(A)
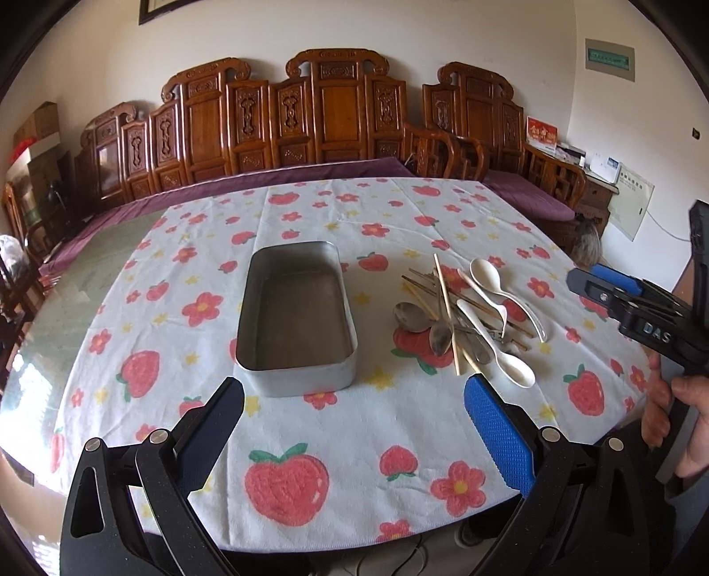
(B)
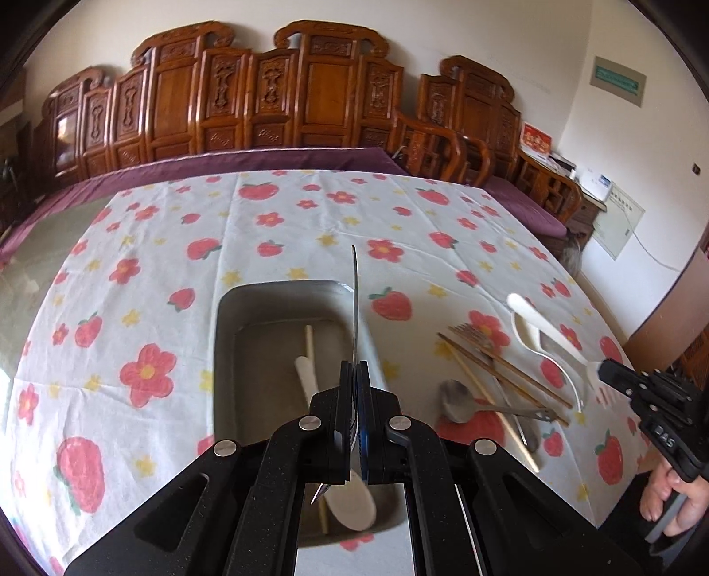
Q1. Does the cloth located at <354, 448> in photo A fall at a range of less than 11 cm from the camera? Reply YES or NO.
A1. NO

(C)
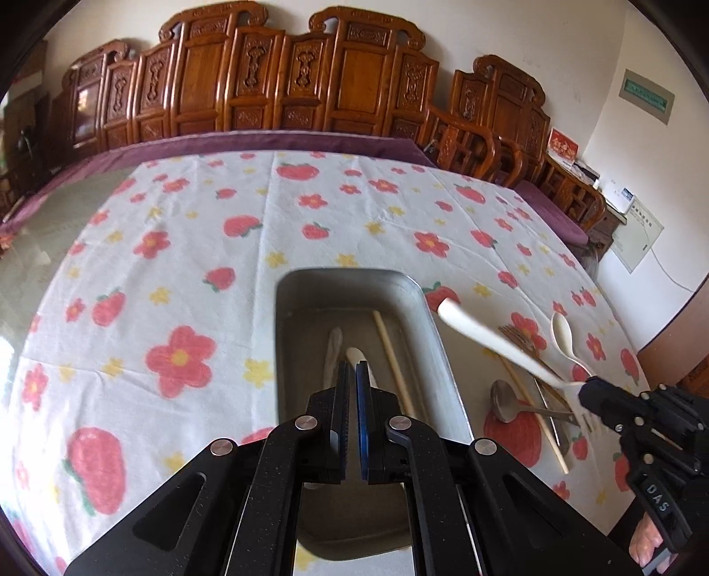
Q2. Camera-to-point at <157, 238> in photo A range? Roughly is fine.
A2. The z-distance from the camera to the point at <157, 238> in photo A is 53 cm.

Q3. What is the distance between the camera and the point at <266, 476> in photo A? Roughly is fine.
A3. The point at <266, 476> in photo A sits 21 cm from the camera.

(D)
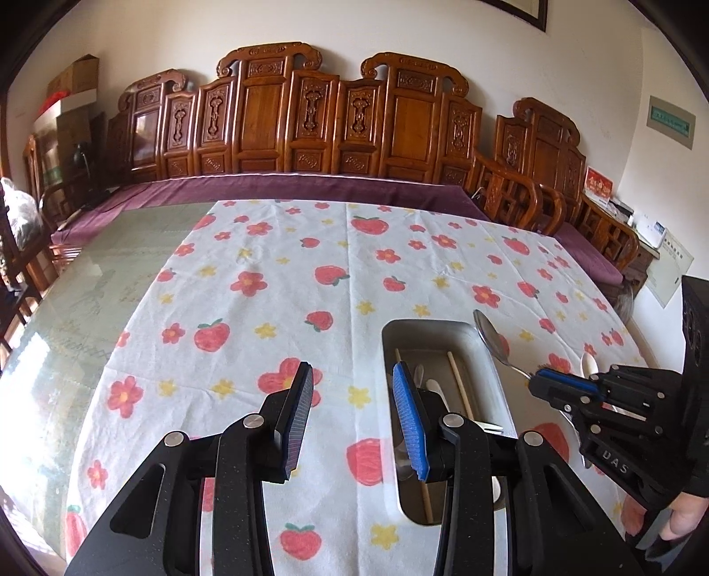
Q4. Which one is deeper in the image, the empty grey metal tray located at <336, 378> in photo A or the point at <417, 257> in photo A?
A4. From the camera's viewpoint, the farther of the point at <417, 257> in photo A and the empty grey metal tray located at <336, 378> in photo A is the point at <417, 257> in photo A.

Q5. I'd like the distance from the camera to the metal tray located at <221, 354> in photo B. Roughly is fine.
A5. In camera coordinates, the metal tray located at <221, 354> in photo B has a depth of 20 cm.

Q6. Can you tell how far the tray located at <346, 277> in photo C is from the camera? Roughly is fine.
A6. The camera is separated from the tray located at <346, 277> in photo C by 23 cm.

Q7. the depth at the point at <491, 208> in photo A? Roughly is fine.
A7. The distance from the camera to the point at <491, 208> in photo A comes out to 64 cm.

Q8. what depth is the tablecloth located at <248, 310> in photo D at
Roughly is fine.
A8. From the lens, the tablecloth located at <248, 310> in photo D is about 35 cm away.

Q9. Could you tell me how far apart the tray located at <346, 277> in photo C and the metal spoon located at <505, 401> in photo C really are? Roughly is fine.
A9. Straight-line distance, the tray located at <346, 277> in photo C to the metal spoon located at <505, 401> in photo C: 19 cm.

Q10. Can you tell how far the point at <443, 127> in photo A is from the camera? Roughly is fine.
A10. The distance from the camera to the point at <443, 127> in photo A comes out to 122 cm.

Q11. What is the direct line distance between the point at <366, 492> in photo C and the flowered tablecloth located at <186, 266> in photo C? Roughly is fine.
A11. From the point at <366, 492> in photo C to the flowered tablecloth located at <186, 266> in photo C it is 29 cm.

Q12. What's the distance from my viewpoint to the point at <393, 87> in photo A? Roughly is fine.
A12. Relative to the camera, the point at <393, 87> in photo A sits at a depth of 108 cm.

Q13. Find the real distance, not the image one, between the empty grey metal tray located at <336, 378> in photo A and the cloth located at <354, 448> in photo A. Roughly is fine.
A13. The empty grey metal tray located at <336, 378> in photo A and the cloth located at <354, 448> in photo A sit about 7 cm from each other.

